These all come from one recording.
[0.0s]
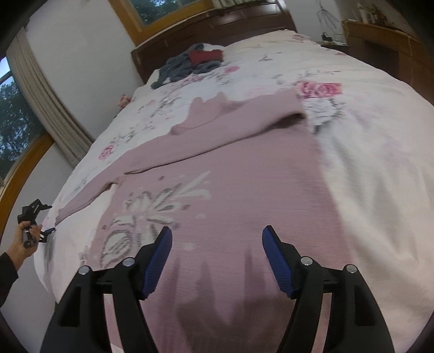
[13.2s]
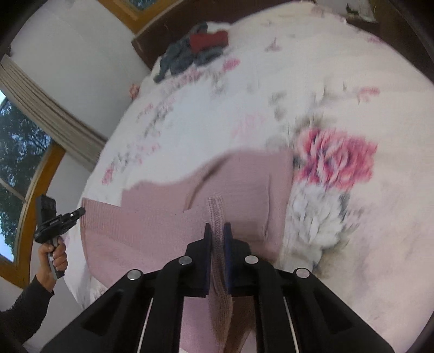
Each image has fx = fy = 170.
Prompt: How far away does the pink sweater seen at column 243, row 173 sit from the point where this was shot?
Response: ~25.5 cm

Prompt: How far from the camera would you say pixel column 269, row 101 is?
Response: ~29.9 cm

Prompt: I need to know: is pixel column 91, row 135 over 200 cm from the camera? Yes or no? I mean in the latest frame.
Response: No

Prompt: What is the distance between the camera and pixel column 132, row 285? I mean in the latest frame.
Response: ~6.0 cm

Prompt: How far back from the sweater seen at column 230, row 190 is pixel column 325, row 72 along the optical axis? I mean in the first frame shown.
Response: ~12.4 cm

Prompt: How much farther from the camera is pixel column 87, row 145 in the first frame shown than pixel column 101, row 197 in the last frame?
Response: 57.2 cm

